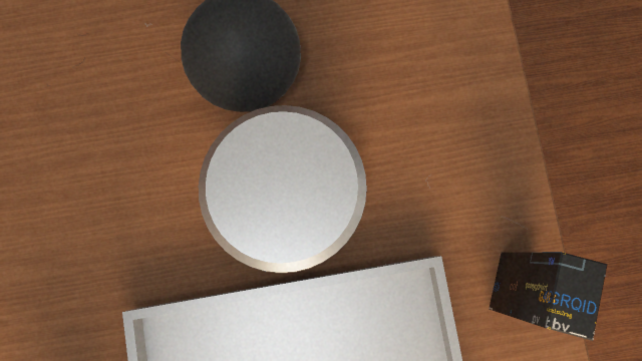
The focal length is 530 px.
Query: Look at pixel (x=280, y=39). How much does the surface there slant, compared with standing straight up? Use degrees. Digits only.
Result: 43
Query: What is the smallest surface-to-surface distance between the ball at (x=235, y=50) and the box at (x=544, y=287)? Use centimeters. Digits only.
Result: 16.4
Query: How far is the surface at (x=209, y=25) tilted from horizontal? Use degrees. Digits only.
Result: 22
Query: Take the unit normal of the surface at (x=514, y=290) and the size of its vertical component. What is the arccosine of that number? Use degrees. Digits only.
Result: 90
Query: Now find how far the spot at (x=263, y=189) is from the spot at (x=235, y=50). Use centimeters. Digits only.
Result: 9.2
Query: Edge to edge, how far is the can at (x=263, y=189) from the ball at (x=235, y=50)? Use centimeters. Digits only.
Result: 2.2
